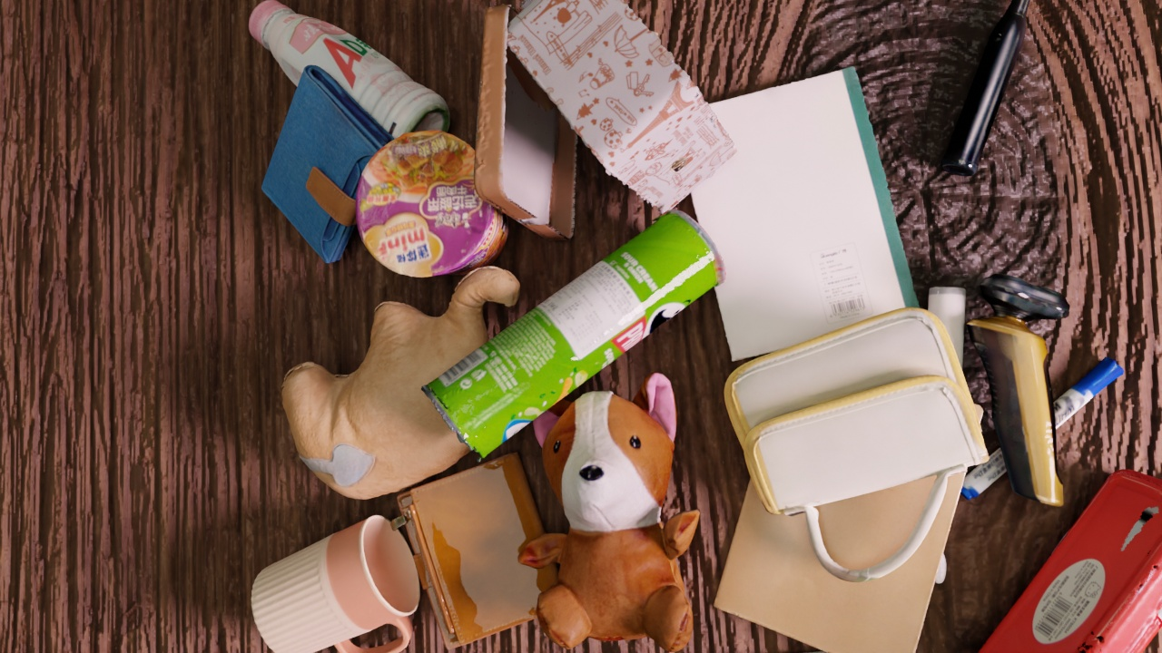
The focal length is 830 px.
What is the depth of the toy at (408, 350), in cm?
66.8
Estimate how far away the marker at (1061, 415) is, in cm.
61.8
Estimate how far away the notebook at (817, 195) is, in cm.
66.4
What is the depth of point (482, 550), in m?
0.65
